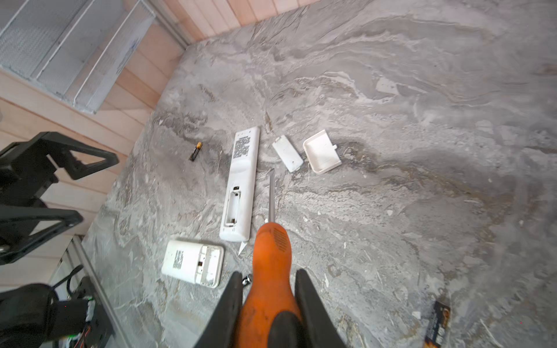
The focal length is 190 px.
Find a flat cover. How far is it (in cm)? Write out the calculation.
Location: (287, 153)
Opposite edges: (277, 137), (298, 169)
Size in the image = sqrt((298 - 277)**2 + (169 - 137)**2) = 38 px
True size ~ 6.2 cm
Depth = focal length * true size / size in the image = 190 * 6.2 / 38 = 31.0 cm
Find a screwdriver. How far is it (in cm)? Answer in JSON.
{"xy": [271, 256], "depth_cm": 9.6}
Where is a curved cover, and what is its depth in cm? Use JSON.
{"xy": [322, 151], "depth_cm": 27.3}
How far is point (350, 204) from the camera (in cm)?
23.4
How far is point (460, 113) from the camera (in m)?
0.210
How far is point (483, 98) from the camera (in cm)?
20.5
